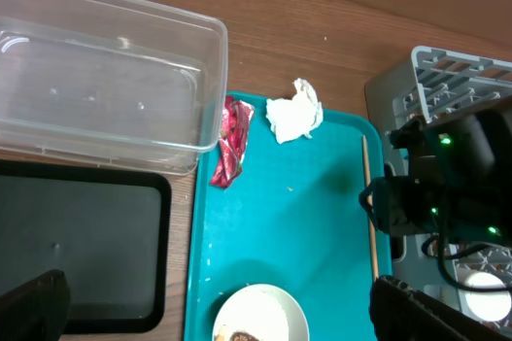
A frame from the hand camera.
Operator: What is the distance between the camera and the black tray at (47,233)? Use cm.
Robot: 38.3 centimetres
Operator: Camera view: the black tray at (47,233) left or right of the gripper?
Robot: Left
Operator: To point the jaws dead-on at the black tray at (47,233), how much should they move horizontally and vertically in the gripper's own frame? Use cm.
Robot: Left by 21.2 centimetres; down by 16.0 centimetres
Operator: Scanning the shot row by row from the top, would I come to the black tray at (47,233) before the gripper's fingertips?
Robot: Yes
